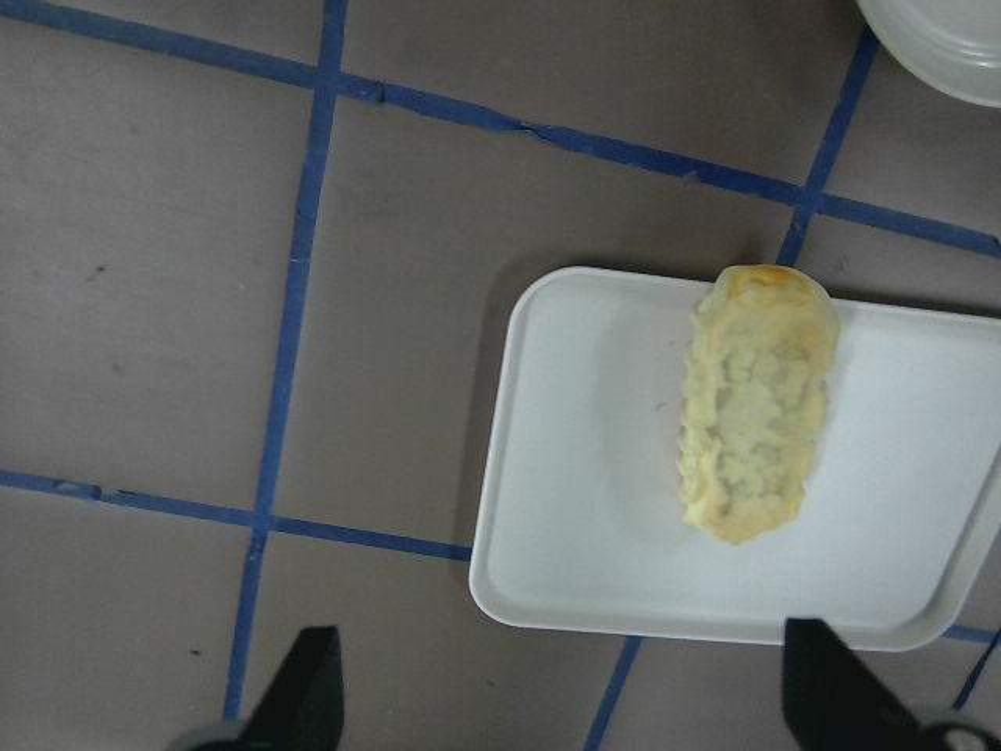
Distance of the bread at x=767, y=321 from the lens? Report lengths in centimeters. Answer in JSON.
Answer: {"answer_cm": 32.4}
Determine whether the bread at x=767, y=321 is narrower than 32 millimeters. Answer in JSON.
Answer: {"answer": false}
